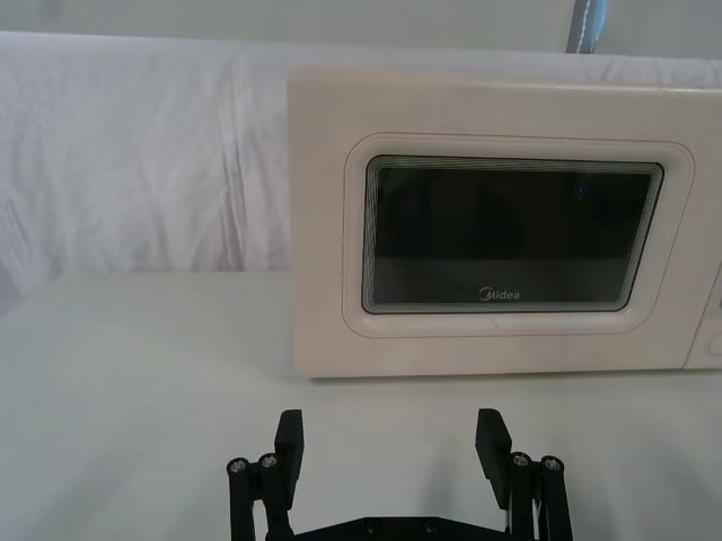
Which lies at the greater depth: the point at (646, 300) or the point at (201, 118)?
The more distant is the point at (201, 118).

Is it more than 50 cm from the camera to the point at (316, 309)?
no

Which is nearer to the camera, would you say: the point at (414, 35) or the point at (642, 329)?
Closer: the point at (642, 329)

